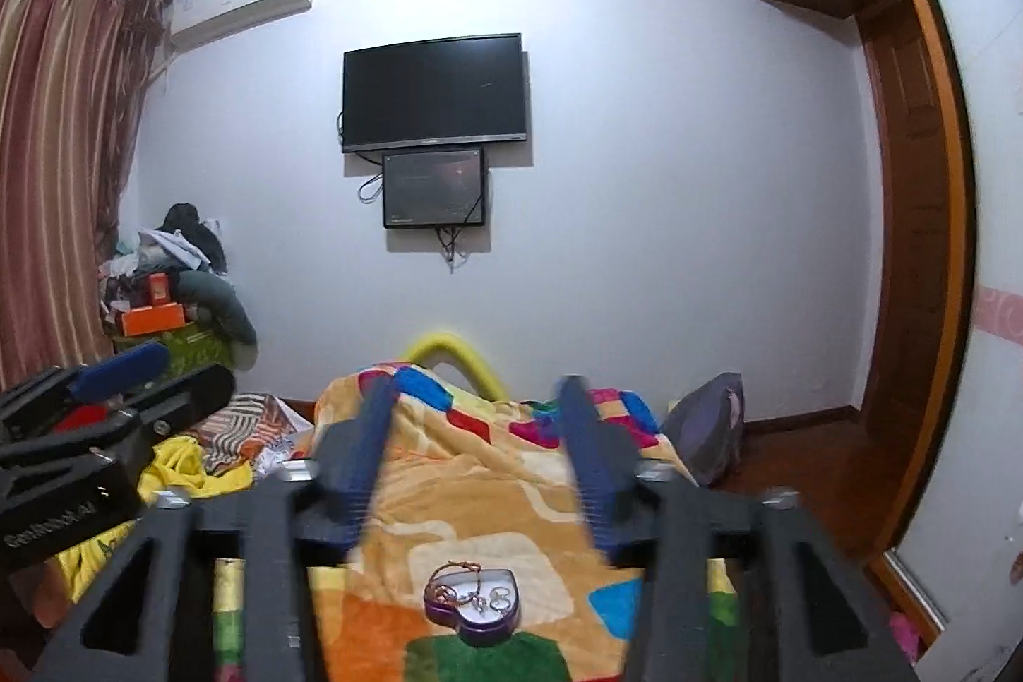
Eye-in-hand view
Looking through the camera, the tin at (474, 604) is about 1.2 ft away.
The true width of the smaller screen at (433, 189) is 1.3 ft.
The estimated depth of the dark television at (433, 92) from the camera is 5.1 ft.
The air conditioner at (241, 1) has a depth from the camera of 5.0 ft.
